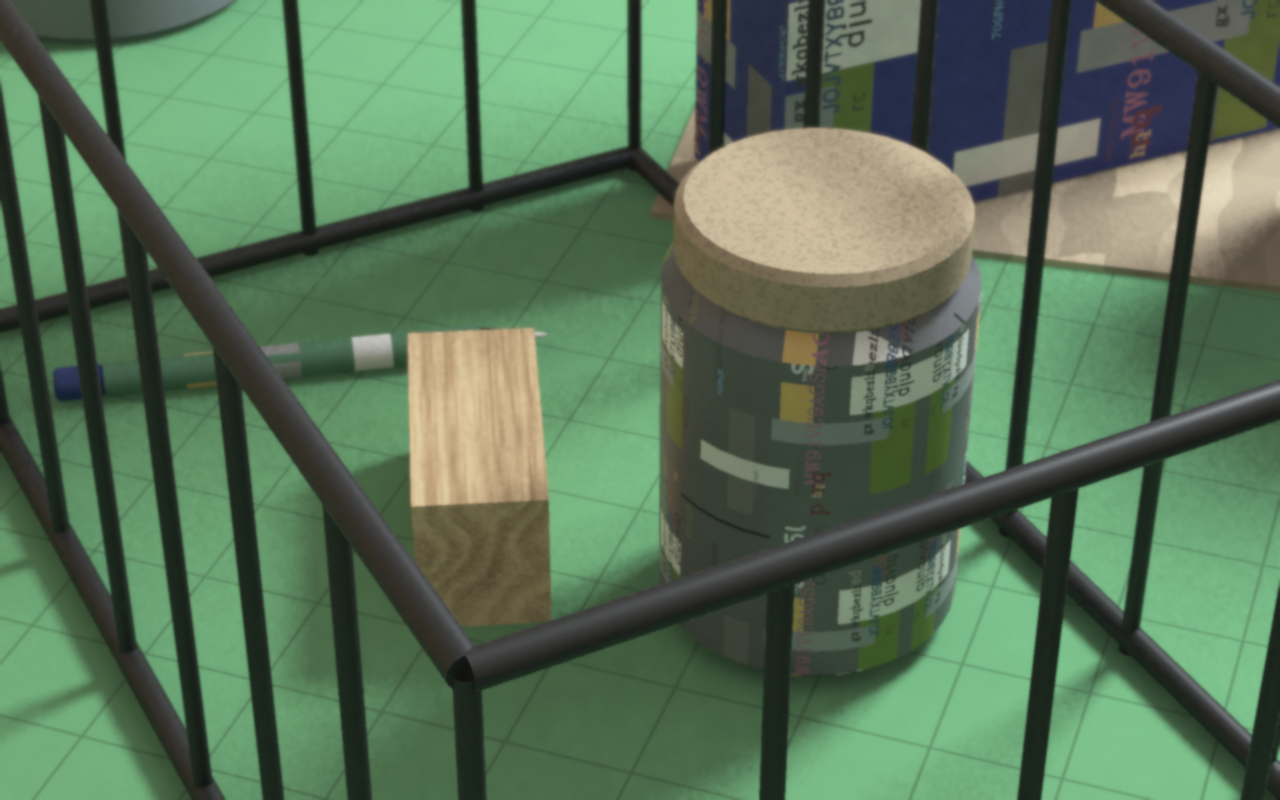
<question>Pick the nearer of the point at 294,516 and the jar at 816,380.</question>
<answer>jar at 816,380</answer>
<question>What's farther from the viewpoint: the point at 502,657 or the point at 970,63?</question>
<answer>point at 970,63</answer>
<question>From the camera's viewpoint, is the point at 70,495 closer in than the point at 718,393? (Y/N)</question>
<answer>N</answer>
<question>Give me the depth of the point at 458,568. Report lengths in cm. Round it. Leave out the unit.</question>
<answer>63</answer>
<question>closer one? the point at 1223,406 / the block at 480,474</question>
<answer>point at 1223,406</answer>
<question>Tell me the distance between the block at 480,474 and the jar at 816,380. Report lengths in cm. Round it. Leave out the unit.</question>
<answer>10</answer>
